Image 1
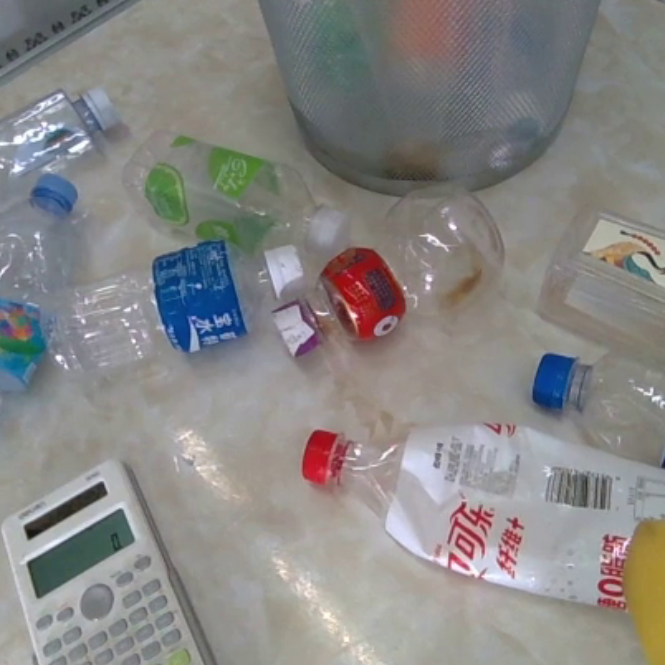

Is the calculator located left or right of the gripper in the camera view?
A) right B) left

B) left

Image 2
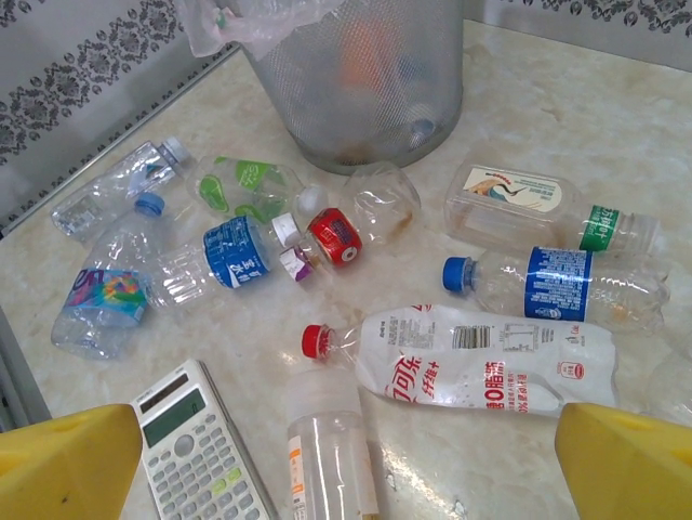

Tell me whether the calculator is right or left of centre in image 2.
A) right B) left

B) left

